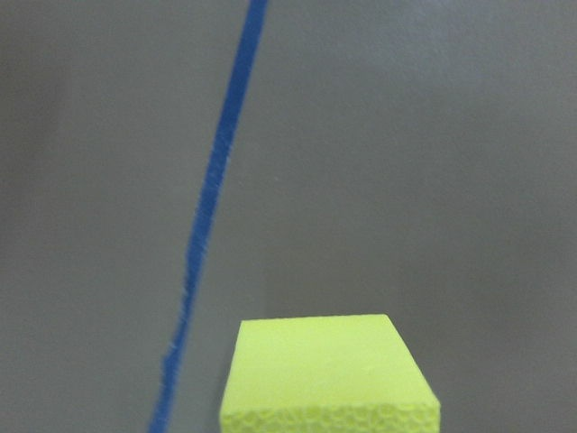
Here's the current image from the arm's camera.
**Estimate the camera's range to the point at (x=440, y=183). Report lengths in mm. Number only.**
214

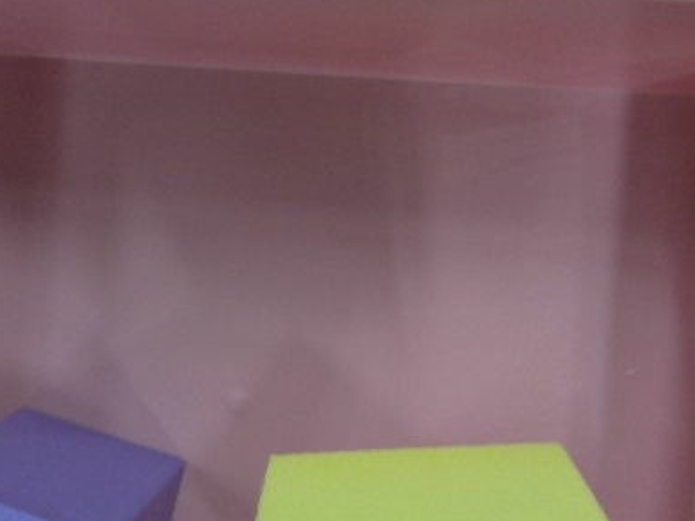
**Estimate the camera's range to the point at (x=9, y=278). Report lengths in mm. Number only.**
288

